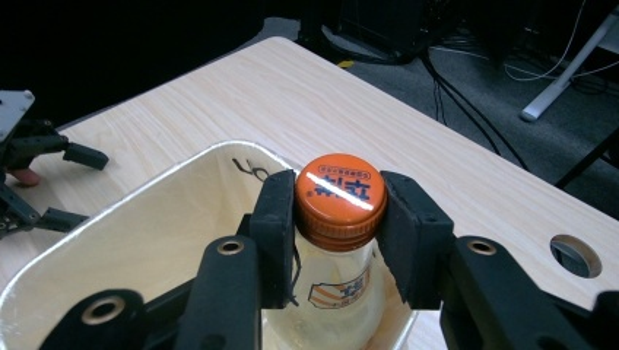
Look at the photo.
Can you tell if pixel x=247, y=148 is closer to the camera than pixel x=481, y=263? Write 1 for yes and 0 for no.
=> 0
Which is closest to the camera between pixel x=488, y=28 and pixel x=364, y=146?
=> Pixel x=364, y=146.
Distance, pixel x=424, y=210 to pixel x=247, y=148? No need to be exact.
=> About 16 centimeters.
Identify the one closer to the camera: pixel x=424, y=210 or pixel x=149, y=260.
=> Pixel x=424, y=210.
Please estimate how far pixel x=248, y=143 lies from pixel x=149, y=260. No need to be exact.
=> About 11 centimeters.
Tell me the distance from the camera to pixel x=248, y=143. No need to be exact.
=> About 21 centimeters.
What is the distance between pixel x=364, y=146 and pixel x=488, y=28, measured point to point? No need to be exact.
=> About 167 centimeters.
